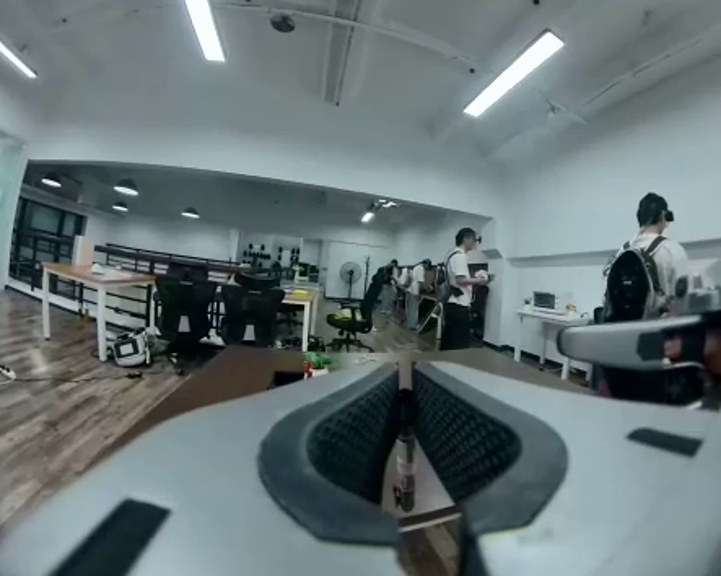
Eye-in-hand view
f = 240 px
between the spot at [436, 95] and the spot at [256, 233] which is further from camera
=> The spot at [256, 233].
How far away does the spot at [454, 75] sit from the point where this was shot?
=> Approximately 198 cm.
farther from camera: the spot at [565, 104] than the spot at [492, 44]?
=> Yes.
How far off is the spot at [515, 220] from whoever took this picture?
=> Approximately 315 cm.
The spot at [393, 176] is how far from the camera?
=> Approximately 308 cm.
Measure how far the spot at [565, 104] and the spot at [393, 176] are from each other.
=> Approximately 246 cm.
